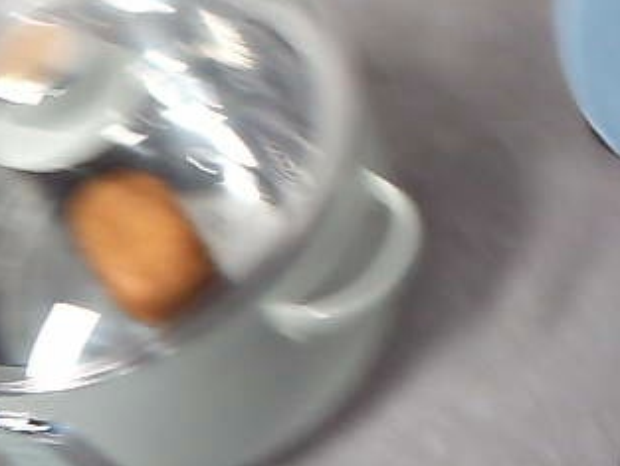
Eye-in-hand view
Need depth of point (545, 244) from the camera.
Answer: 45.9 cm
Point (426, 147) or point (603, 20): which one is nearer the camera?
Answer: point (603, 20)
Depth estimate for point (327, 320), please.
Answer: 33.3 cm
